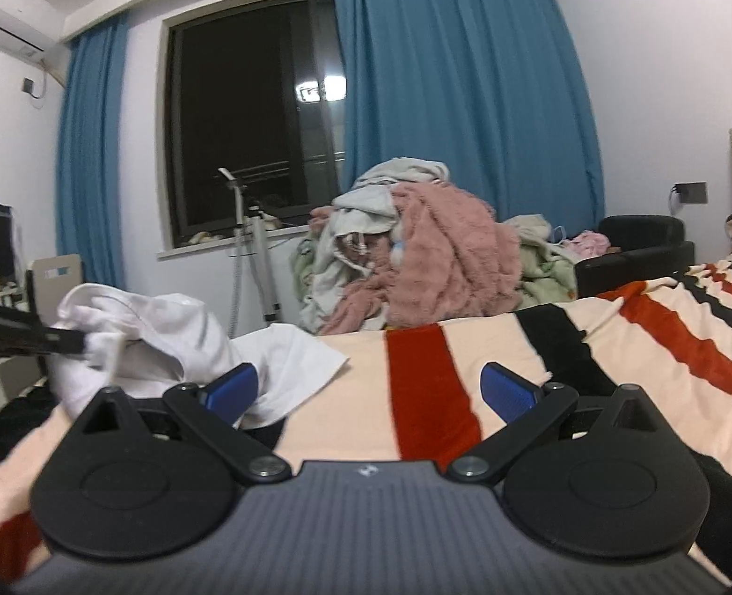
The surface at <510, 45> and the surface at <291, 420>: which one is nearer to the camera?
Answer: The surface at <291, 420>.
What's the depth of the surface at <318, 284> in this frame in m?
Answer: 1.21 meters.
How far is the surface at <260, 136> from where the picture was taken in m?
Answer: 1.66 meters.
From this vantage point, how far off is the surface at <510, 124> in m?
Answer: 1.49 meters.
